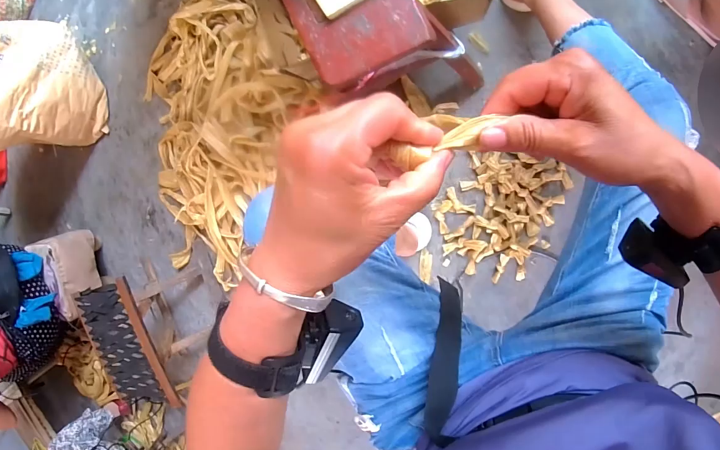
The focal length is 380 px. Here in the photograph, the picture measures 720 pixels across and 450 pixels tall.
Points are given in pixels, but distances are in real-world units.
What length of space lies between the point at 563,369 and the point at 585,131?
257mm

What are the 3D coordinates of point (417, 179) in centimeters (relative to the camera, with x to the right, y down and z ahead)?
(3.0, -2.4, 19.7)

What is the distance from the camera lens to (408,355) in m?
0.382

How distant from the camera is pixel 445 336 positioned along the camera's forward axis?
404 mm

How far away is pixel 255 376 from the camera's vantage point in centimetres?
21.7

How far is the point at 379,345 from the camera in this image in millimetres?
374

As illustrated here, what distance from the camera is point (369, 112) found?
0.172 meters

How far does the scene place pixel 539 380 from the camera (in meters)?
0.318

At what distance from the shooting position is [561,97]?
0.565 ft

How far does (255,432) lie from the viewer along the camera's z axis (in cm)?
23.8

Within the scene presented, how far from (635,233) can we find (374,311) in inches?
9.95

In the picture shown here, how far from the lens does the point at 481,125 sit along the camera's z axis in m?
0.200

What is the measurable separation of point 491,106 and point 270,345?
187 mm

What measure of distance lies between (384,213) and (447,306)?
285 millimetres

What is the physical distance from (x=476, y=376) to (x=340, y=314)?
18.8 centimetres

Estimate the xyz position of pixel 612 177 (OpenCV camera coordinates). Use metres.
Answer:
(0.135, -0.028, 0.172)

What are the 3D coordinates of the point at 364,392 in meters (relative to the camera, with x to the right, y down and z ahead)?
(0.004, 0.190, 0.407)

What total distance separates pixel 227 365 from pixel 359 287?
0.570 ft
